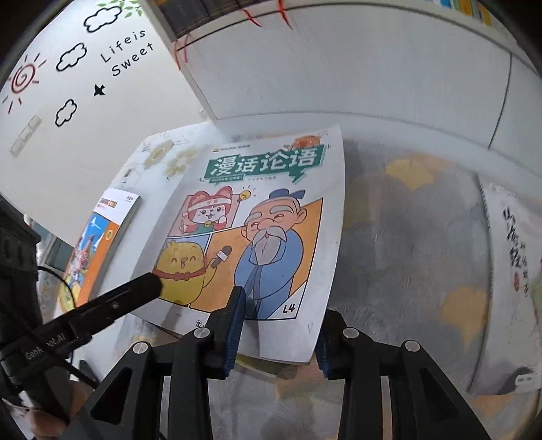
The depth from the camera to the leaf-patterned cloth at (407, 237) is 13.8 centimetres.
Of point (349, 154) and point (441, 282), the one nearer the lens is point (441, 282).
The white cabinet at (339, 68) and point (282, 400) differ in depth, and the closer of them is point (282, 400).
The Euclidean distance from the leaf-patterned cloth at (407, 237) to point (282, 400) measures 14.9 centimetres.
